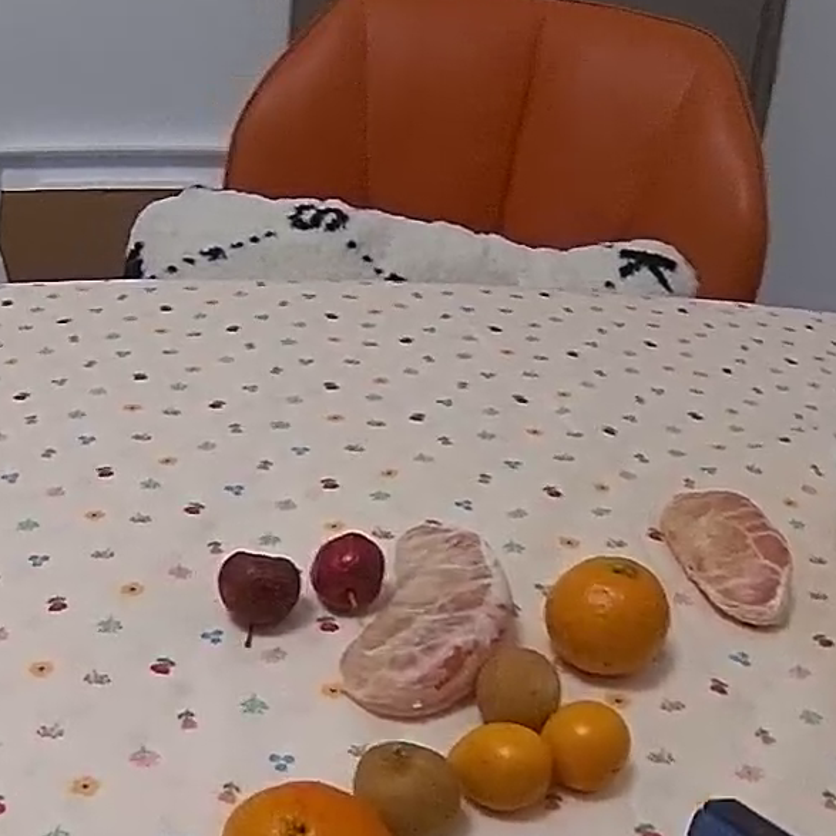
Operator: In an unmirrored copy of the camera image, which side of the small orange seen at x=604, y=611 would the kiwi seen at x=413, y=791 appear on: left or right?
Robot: left
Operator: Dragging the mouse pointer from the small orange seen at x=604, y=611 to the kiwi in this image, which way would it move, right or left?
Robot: left
